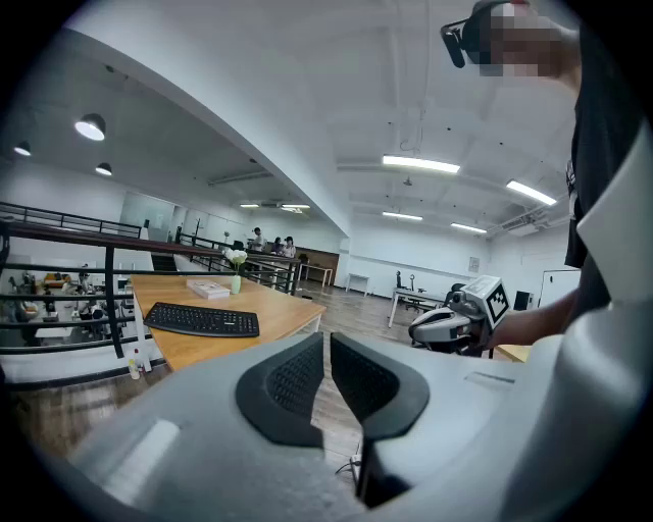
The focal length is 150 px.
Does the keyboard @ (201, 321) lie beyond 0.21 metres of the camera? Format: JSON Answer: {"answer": true}
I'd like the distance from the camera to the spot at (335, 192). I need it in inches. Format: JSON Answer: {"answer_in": 153.9}
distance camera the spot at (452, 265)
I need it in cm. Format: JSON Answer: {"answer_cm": 489.5}
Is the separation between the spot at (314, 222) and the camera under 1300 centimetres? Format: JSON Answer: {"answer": true}
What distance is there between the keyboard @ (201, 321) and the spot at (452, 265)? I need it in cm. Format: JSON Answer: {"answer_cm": 687.5}
